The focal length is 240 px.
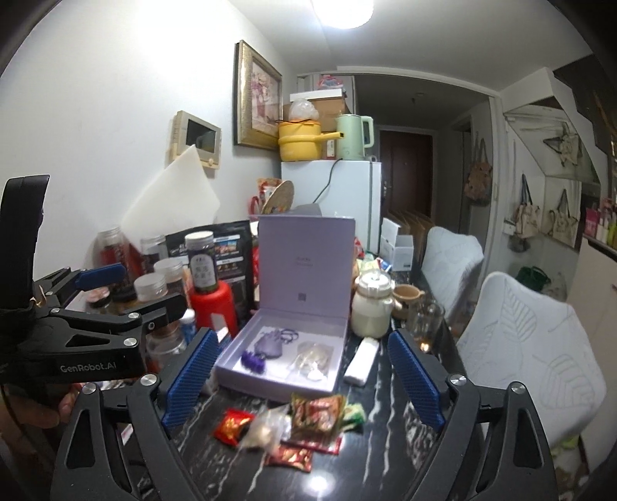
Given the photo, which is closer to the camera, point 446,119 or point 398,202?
point 446,119

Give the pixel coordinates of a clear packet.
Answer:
[314, 357]

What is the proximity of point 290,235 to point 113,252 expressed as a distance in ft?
1.296

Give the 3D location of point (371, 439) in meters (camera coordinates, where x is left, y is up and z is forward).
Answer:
(-0.110, -0.284, 0.293)

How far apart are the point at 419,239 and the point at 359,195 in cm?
37.5

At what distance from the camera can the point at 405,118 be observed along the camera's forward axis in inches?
105.84

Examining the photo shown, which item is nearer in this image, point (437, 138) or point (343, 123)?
point (343, 123)

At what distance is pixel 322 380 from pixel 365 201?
923 mm

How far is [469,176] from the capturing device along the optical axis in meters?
1.829

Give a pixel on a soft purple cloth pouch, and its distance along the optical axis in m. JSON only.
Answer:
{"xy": [271, 344], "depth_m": 0.496}

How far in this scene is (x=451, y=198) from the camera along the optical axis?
2.879 meters

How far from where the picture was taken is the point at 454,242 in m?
0.780

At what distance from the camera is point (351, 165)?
1079mm

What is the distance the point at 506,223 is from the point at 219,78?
85.64 inches

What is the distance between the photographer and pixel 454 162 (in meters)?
2.667

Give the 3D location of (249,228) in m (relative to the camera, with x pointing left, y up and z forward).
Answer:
(0.134, 0.084, 0.571)

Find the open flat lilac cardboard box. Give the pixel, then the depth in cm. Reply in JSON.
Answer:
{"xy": [247, 376], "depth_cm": 37.5}

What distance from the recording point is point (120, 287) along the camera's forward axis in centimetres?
39.1

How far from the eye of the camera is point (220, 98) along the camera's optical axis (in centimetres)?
69.2

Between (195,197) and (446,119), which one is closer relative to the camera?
(195,197)
